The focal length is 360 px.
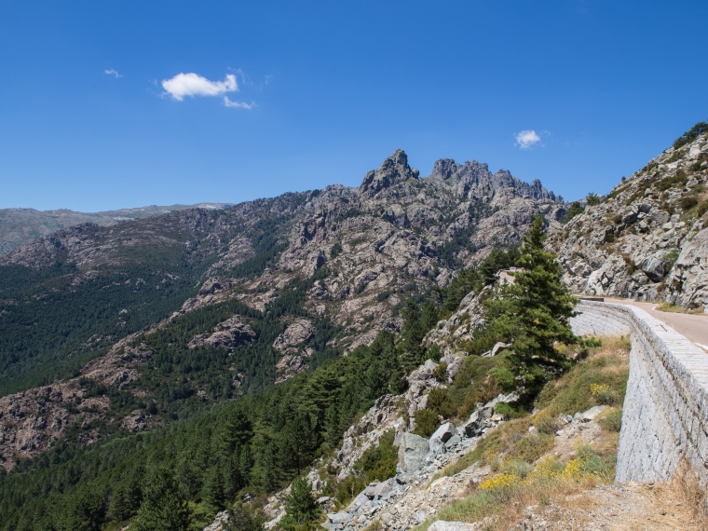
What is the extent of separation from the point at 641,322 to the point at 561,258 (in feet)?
160

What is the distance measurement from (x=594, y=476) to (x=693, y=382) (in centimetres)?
488

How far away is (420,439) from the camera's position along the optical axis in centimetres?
2467

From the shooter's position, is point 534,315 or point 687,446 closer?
point 687,446

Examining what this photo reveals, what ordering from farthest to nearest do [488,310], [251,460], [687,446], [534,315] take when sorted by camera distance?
[251,460]
[488,310]
[534,315]
[687,446]

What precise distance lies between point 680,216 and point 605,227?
34.3 ft

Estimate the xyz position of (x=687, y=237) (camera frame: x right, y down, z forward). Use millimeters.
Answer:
(30365, -2568, 32274)

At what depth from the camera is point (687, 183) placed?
45393 millimetres

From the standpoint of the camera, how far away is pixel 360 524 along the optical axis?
58.5 ft

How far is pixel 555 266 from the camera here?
2252cm

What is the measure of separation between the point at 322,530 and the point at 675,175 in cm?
6078

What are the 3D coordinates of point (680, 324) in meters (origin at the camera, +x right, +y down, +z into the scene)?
(16.10, 2.92, 17.46)

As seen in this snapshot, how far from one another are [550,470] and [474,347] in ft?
102

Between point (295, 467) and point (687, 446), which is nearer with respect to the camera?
point (687, 446)

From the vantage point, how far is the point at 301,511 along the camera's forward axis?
30.8 metres

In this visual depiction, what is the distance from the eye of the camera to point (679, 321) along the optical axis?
60.8ft

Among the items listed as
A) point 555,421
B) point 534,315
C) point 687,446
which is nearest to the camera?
point 687,446

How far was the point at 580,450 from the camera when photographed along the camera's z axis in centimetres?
1120

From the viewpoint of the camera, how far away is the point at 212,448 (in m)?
69.1

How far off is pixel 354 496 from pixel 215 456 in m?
48.8

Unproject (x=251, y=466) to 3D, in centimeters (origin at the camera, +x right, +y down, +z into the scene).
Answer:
(-1603, 3149, 5699)

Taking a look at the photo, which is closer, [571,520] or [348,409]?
[571,520]

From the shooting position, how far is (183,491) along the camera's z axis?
58.3 metres
